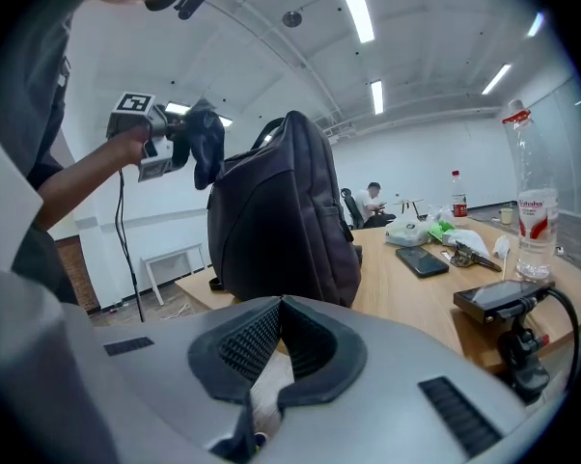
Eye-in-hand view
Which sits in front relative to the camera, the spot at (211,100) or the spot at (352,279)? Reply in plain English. the spot at (352,279)
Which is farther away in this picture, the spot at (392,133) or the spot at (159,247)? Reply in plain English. The spot at (392,133).
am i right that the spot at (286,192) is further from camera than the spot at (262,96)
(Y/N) N
